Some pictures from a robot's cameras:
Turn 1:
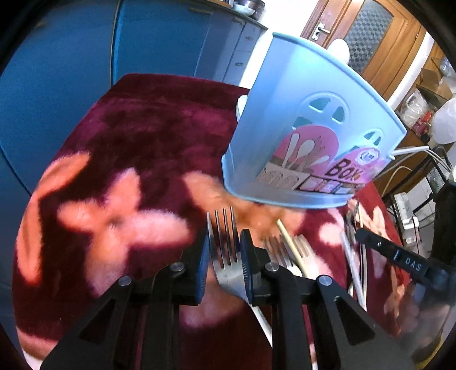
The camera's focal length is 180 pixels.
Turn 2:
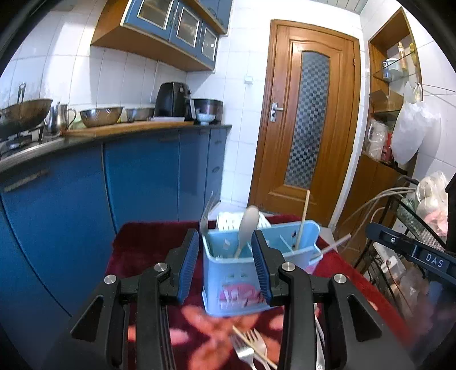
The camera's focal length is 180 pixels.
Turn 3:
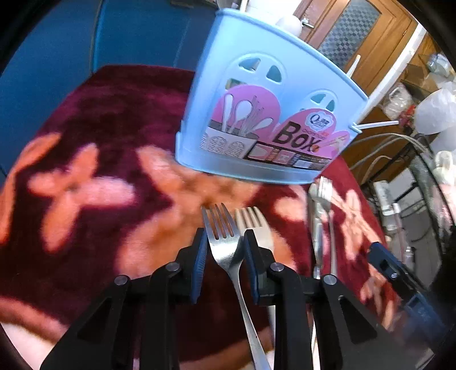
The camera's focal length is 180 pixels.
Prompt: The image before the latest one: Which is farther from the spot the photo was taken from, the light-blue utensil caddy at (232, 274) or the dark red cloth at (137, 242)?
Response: dark red cloth

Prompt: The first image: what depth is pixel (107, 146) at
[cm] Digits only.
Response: 14.6

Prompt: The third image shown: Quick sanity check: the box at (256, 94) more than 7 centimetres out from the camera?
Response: yes

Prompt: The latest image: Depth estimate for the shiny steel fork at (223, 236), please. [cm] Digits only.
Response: 12.5

